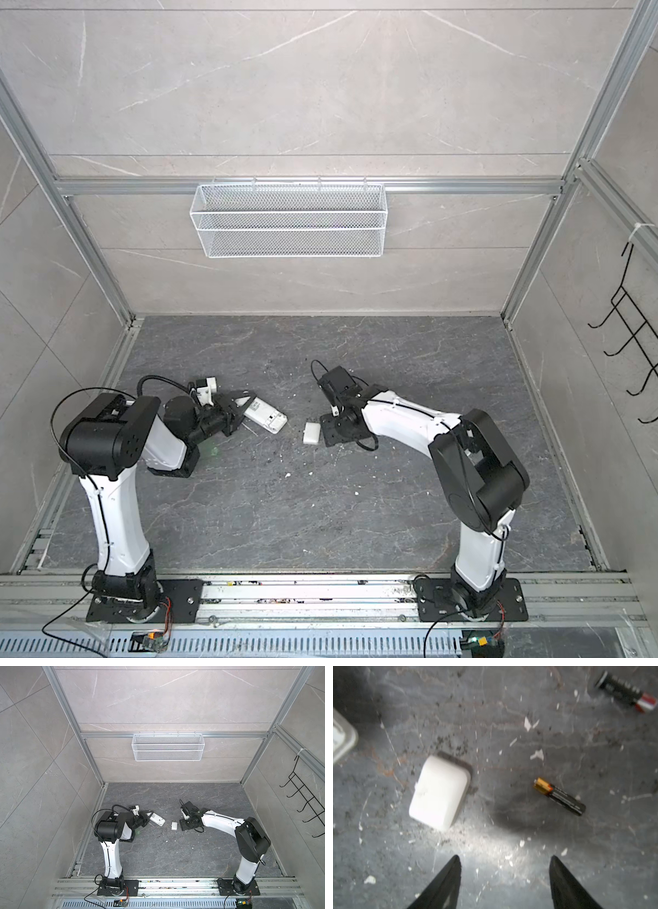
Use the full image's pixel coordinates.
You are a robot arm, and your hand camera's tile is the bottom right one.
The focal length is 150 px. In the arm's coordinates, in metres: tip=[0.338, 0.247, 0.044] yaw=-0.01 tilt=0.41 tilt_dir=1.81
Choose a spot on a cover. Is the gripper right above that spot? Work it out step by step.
Cover: at (440, 793)
Going straight down, the gripper lands at: (508, 837)
Error right in the picture ≈ -0.054 m
Error up in the picture ≈ 0.038 m
Picture right, in the arm's axes = (cos(yaw), sin(yaw)) = (cos(-0.01), sin(-0.01)) = (1.000, -0.010)
Picture up, in the arm's axes = (-sin(yaw), cos(yaw)) = (0.010, 1.000)
Move = error right × picture right + error up × picture up = -0.054 × (1.000, -0.010) + 0.038 × (0.010, 1.000) = (-0.054, 0.039) m
New position = tip + move = (0.338, 0.247) + (-0.054, 0.039) = (0.284, 0.286) m
Length of the move = √((-0.054)² + 0.039²) = 0.067 m
Lined up (within 0.02 m)? 0.067 ≥ 0.02, so no
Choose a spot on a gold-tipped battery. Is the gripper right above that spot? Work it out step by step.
Gold-tipped battery: at (559, 796)
Going straight down, the gripper lands at: (508, 837)
Error right in the picture ≈ 0.043 m
Error up in the picture ≈ 0.035 m
Picture right, in the arm's axes = (cos(yaw), sin(yaw)) = (cos(-0.01), sin(-0.01)) = (1.000, -0.010)
Picture up, in the arm's axes = (-sin(yaw), cos(yaw)) = (0.010, 1.000)
Move = error right × picture right + error up × picture up = 0.043 × (1.000, -0.010) + 0.035 × (0.010, 1.000) = (0.043, 0.035) m
New position = tip + move = (0.338, 0.247) + (0.043, 0.035) = (0.381, 0.282) m
Length of the move = √(0.043² + 0.035²) = 0.055 m
Lined up (within 0.02 m)? 0.055 ≥ 0.02, so no
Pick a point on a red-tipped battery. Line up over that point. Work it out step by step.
Red-tipped battery: at (627, 691)
Going straight down, the gripper lands at: (508, 837)
Error right in the picture ≈ 0.085 m
Error up in the picture ≈ 0.109 m
Picture right, in the arm's axes = (cos(yaw), sin(yaw)) = (cos(-0.01), sin(-0.01)) = (1.000, -0.010)
Picture up, in the arm's axes = (-sin(yaw), cos(yaw)) = (0.010, 1.000)
Move = error right × picture right + error up × picture up = 0.085 × (1.000, -0.010) + 0.109 × (0.010, 1.000) = (0.086, 0.108) m
New position = tip + move = (0.338, 0.247) + (0.086, 0.108) = (0.424, 0.355) m
Length of the move = √(0.086² + 0.108²) = 0.138 m
Lined up before moving (within 0.02 m)? 0.138 ≥ 0.02, so no
